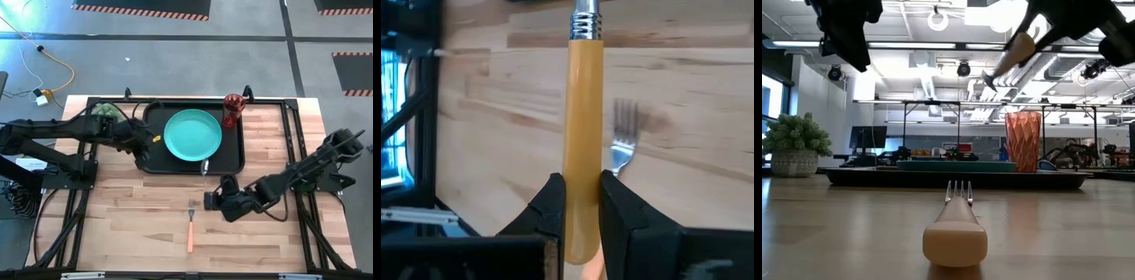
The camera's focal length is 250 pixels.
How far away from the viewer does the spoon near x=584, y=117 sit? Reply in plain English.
The spoon near x=584, y=117 has a depth from the camera of 99 mm.

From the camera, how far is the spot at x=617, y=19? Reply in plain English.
The camera sees the spot at x=617, y=19 at a depth of 246 mm.

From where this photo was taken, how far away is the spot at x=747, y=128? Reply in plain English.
The spot at x=747, y=128 sits 188 mm from the camera.

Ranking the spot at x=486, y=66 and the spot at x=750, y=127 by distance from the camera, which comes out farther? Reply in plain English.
Seen from the camera, of the spot at x=486, y=66 and the spot at x=750, y=127 the further one is the spot at x=486, y=66.

